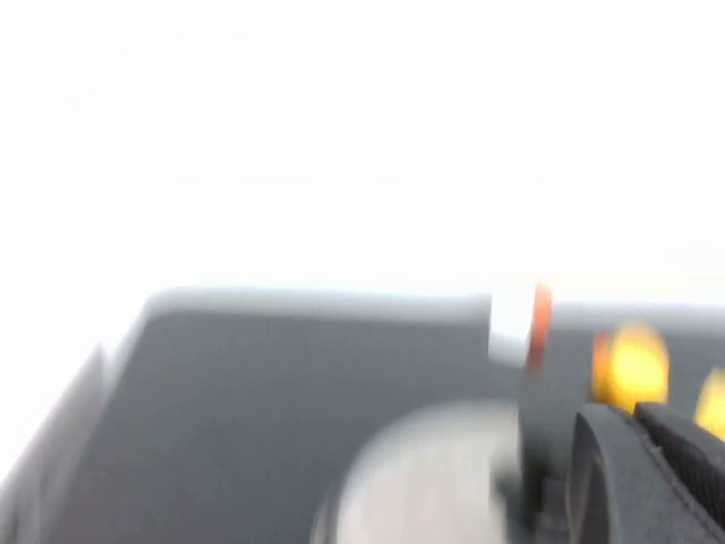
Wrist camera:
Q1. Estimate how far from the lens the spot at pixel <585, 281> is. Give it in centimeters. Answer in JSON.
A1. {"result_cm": 71.5}

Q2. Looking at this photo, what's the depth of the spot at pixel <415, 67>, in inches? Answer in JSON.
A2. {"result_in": 24.9}

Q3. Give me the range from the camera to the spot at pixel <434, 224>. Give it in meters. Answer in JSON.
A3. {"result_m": 0.690}

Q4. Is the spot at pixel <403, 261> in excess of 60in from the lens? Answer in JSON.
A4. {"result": false}

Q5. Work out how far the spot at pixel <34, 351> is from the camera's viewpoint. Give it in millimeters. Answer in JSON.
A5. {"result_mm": 657}

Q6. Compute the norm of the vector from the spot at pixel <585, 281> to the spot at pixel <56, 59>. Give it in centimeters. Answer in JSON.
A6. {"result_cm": 55.9}

